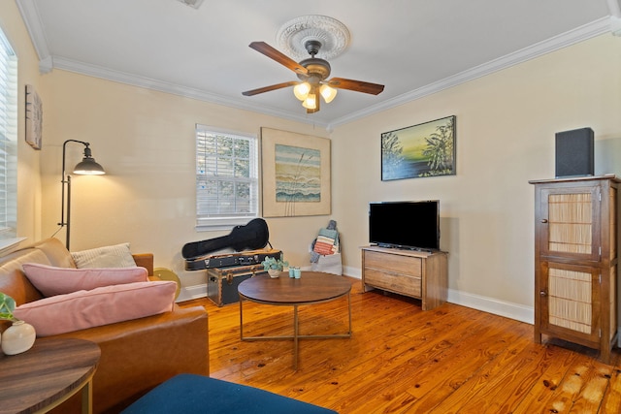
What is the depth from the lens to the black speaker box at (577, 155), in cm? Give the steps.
Edge pixels: (575, 129), (575, 177)
Actual size parallel to the image plane ≈ 35.5 cm
Size in the image = 177 - 129 = 48 px
Focal length ≈ 300 px
Depth = focal length × actual size / size in the image = 300 × 35.5 / 48 = 221.9 cm
